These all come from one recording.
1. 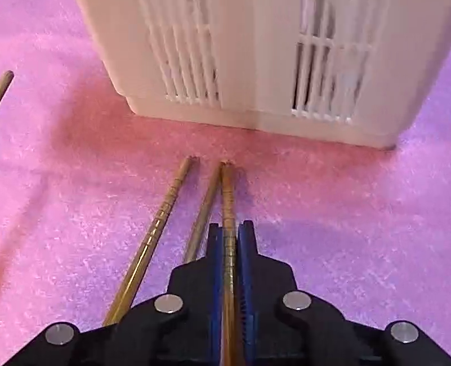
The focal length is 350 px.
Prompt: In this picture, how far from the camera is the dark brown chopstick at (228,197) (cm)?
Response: about 14.0 cm

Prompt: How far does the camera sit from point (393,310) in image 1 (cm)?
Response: about 11.4 cm

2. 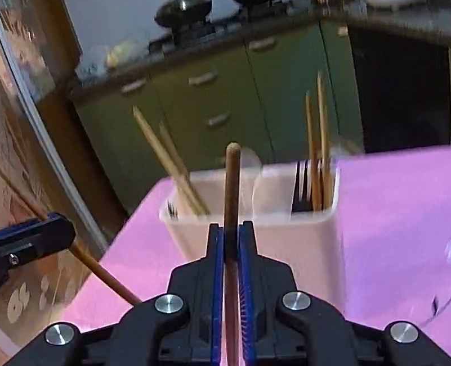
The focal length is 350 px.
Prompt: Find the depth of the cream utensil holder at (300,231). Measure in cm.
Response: about 24.4 cm

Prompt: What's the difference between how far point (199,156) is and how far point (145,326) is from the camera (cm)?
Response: about 172.8 cm

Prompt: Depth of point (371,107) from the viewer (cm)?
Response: about 140.9 cm

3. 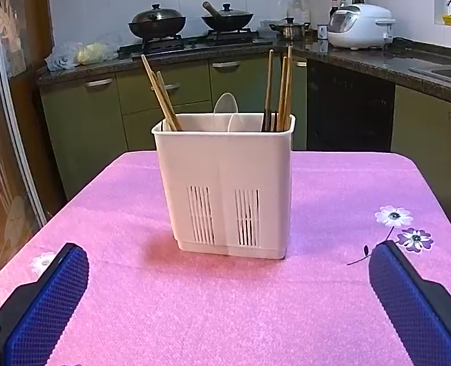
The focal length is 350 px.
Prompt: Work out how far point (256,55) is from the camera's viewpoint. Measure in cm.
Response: about 173.4 cm

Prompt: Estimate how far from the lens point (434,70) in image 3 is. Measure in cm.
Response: about 98.1 cm

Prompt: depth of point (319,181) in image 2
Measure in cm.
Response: about 27.1 cm

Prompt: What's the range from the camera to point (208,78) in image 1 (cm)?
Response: about 12.9 cm

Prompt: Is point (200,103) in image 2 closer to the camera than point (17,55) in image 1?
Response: no

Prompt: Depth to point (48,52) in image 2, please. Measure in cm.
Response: about 149.8 cm

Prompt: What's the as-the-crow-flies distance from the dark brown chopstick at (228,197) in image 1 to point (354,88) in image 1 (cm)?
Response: about 6.5 cm

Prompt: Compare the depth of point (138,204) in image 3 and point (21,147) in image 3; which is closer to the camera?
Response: point (138,204) in image 3

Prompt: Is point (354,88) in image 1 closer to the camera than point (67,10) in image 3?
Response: yes

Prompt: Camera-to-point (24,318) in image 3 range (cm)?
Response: about 7.4 cm

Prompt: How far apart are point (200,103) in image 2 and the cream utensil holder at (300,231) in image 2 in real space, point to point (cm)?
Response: about 148.3 cm

